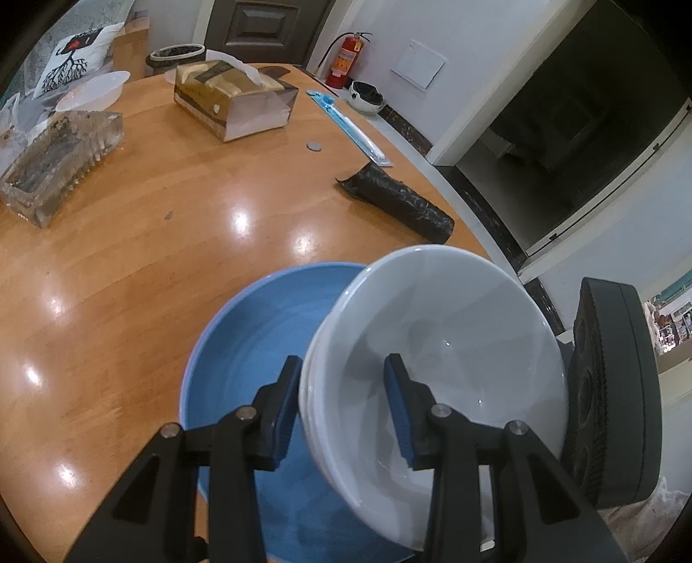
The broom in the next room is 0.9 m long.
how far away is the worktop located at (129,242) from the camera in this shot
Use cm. About 16.2 cm
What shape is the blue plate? Round
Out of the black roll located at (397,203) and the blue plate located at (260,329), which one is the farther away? The black roll
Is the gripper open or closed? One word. Open
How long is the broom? The broom is 0.9 m long.
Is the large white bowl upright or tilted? Tilted on its side
